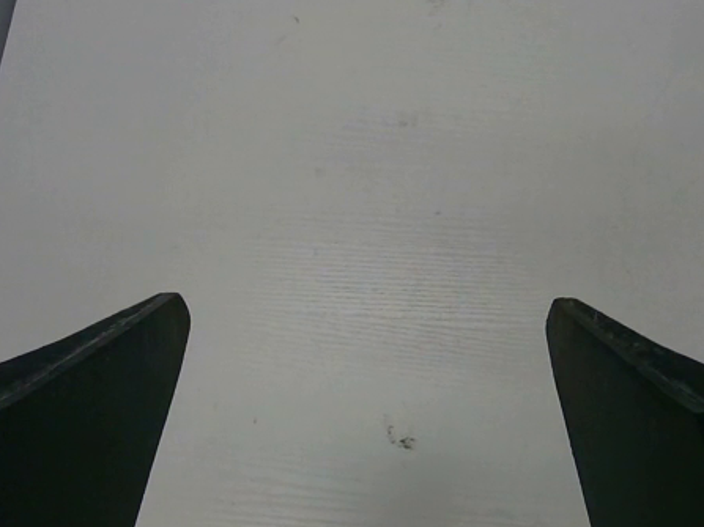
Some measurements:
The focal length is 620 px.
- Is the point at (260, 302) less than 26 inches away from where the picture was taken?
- yep
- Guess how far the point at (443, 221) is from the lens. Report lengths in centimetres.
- about 35.8 centimetres
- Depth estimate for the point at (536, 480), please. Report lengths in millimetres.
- about 327 millimetres
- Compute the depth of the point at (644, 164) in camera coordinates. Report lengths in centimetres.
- about 35.0 centimetres
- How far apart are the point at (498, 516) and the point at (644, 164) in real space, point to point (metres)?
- about 0.216 metres
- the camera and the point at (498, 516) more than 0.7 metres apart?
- nope
